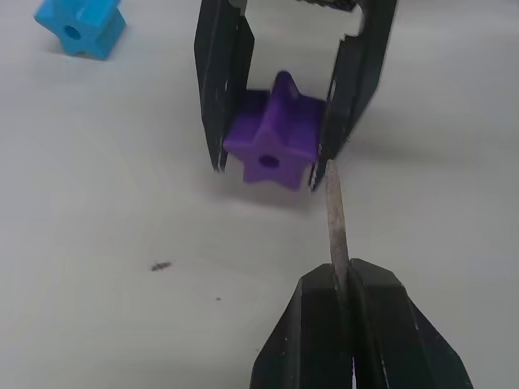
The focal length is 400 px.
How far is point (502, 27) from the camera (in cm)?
22.0
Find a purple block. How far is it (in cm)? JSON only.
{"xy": [274, 132], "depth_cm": 12.9}
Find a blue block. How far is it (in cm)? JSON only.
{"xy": [88, 27], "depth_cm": 17.6}
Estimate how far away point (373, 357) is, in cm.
6.4
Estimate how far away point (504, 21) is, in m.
0.22
